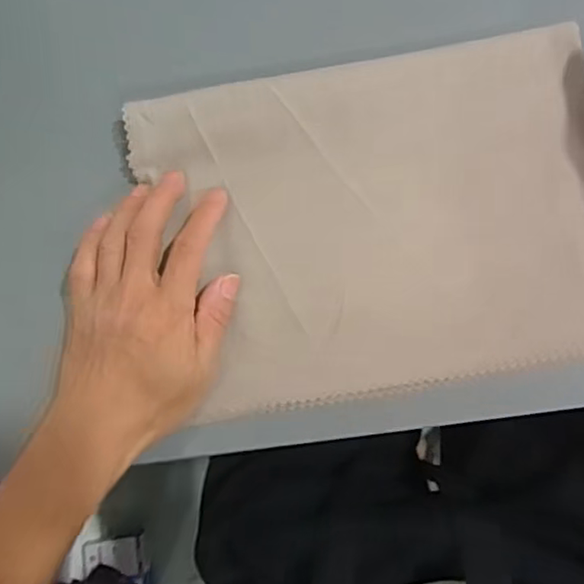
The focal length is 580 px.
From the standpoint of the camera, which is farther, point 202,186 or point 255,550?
point 255,550

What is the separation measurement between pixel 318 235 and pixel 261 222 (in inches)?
1.52

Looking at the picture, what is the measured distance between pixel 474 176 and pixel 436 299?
8.6 centimetres

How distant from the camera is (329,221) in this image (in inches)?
14.89

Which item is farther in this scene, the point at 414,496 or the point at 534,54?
the point at 414,496

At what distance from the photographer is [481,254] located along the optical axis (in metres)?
0.36

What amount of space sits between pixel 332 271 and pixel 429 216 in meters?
0.07

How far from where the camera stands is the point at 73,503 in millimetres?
348

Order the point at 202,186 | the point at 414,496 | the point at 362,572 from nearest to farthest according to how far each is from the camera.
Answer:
the point at 202,186, the point at 362,572, the point at 414,496

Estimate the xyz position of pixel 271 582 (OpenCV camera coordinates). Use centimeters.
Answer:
(-1.2, 22.4, 49.0)

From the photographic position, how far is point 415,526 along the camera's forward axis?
0.48 metres

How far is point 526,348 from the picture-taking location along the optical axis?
0.35 metres

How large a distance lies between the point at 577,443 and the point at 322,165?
281 mm

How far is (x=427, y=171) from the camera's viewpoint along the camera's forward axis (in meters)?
0.37

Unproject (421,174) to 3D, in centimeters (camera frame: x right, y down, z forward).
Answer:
(8.8, -8.0, 37.3)

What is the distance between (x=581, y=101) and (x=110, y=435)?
0.36 metres

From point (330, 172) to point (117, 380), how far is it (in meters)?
0.18

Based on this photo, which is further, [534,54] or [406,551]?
[406,551]

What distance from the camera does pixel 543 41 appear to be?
355 mm

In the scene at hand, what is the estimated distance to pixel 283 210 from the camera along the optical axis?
1.255 ft

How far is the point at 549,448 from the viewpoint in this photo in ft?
1.40

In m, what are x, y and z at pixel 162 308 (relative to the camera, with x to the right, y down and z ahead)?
(-0.076, 0.007, 0.362)

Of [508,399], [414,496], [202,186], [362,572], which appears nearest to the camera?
[508,399]
